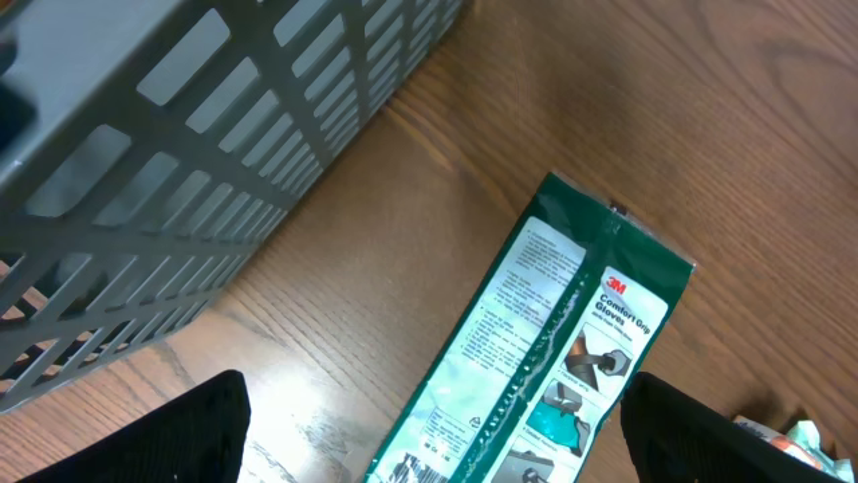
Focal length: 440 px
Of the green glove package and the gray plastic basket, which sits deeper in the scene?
The green glove package

